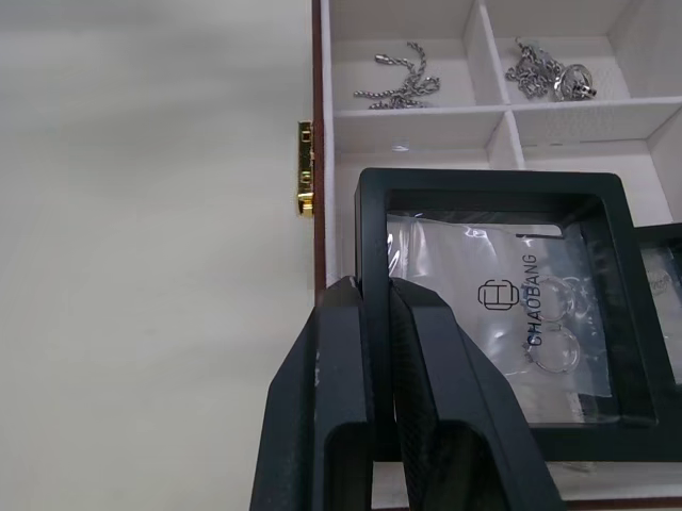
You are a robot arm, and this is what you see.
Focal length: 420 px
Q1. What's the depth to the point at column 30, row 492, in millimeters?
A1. It's 153 mm away.

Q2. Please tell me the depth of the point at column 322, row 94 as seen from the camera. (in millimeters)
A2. The depth is 152 mm.

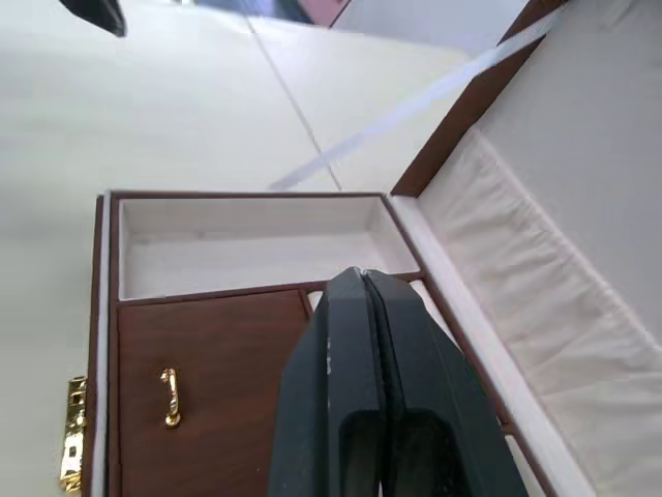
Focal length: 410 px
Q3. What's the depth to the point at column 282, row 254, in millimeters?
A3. It's 244 mm away.

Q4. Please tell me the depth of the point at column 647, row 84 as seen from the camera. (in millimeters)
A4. The depth is 163 mm.

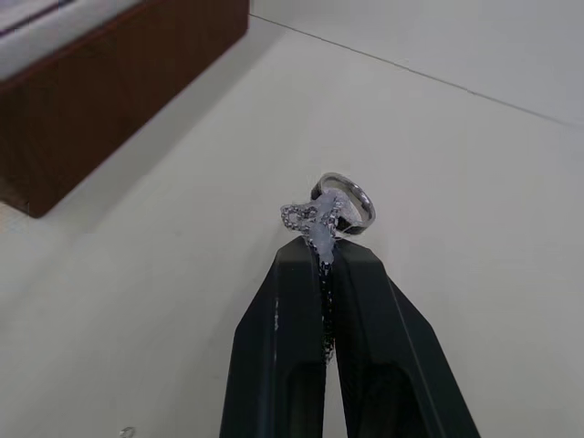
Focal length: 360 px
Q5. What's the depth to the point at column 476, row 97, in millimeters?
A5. It's 228 mm away.

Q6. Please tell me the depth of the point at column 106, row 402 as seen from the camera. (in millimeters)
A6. The depth is 103 mm.

